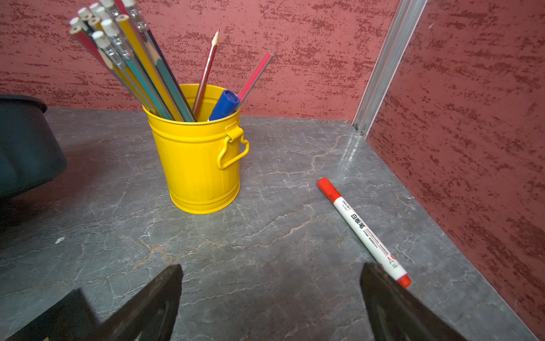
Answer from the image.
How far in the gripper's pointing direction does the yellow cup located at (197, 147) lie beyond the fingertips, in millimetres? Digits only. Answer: 103
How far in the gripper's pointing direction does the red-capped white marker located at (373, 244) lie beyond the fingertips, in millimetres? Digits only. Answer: 92
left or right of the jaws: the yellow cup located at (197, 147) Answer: left
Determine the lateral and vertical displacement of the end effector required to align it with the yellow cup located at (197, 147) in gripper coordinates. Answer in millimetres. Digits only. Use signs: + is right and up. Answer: [-67, 24]
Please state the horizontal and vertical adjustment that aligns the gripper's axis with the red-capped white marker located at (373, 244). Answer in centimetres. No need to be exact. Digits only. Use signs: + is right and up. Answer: [12, -8]
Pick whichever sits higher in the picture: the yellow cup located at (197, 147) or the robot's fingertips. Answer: the yellow cup located at (197, 147)
